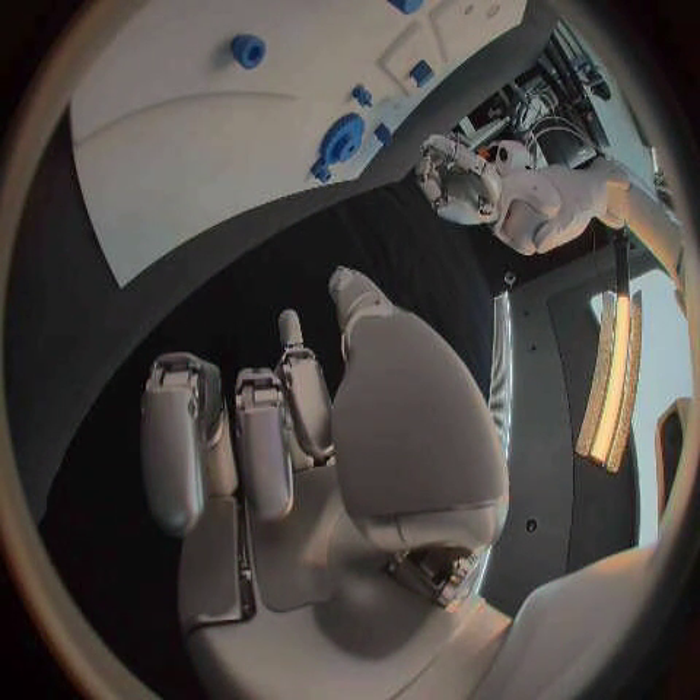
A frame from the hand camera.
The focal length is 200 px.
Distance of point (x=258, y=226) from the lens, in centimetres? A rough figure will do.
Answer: About 24 cm from the camera.
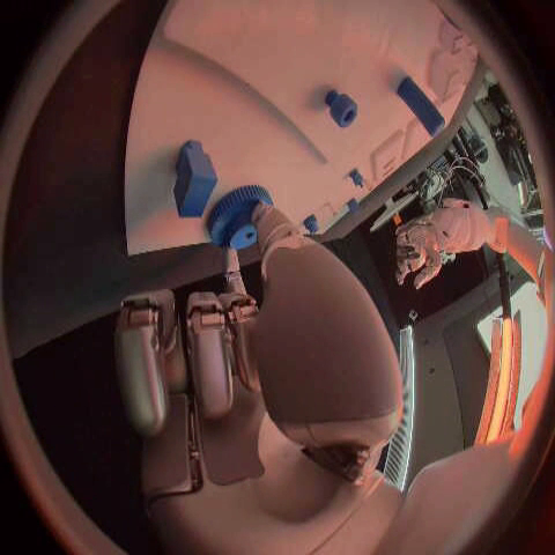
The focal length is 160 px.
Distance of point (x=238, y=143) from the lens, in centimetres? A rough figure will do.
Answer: About 8 cm from the camera.
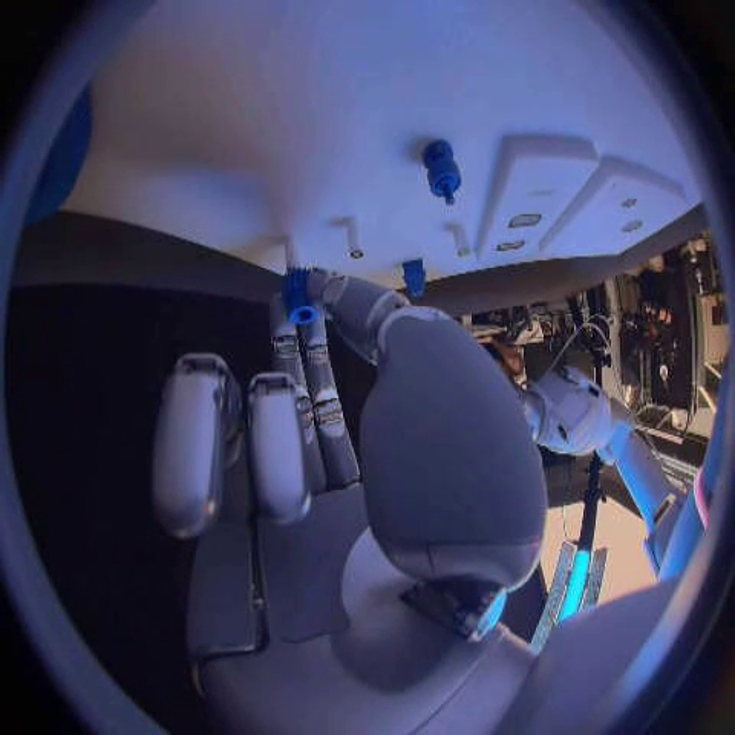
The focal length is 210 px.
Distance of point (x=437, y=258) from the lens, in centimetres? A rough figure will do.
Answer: About 17 cm from the camera.
